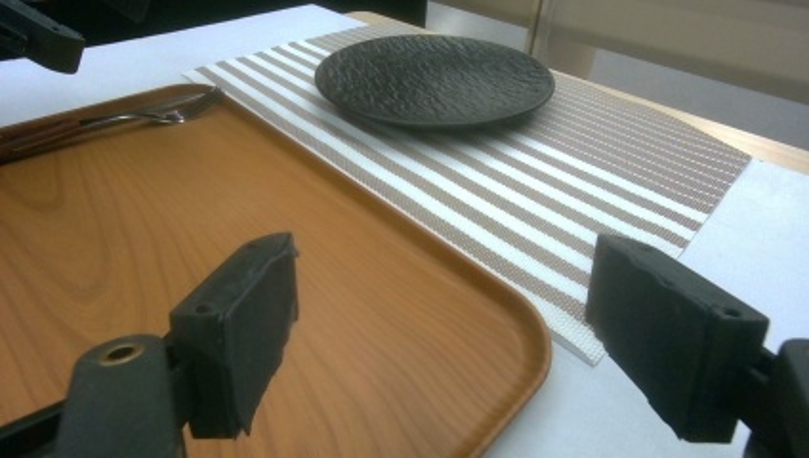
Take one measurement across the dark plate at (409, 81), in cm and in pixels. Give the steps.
Physical size ≈ 20.3 cm
Edges: (315, 81), (552, 81)
Size in the image = 552 − 315 = 237 px
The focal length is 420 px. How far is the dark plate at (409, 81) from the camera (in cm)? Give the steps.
Depth = focal length × physical size / size in the image = 420 × 20.3 / 237 = 36.0 cm
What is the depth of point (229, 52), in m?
0.462
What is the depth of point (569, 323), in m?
0.195
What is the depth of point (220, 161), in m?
0.287
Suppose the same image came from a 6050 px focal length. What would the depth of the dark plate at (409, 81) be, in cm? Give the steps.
Depth = focal length × physical size / size in the image = 6050 × 20.3 / 237 = 518.2 cm
